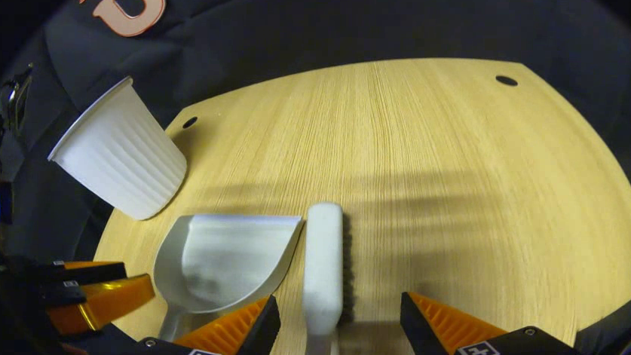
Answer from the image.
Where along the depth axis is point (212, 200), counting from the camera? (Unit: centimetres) 29.6
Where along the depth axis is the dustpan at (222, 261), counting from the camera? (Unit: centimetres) 22.5
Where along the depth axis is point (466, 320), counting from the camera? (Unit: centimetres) 7.9
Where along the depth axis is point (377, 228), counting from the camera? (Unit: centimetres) 20.9
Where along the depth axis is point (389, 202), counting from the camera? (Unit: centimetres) 22.4
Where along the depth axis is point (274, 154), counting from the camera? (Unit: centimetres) 31.7
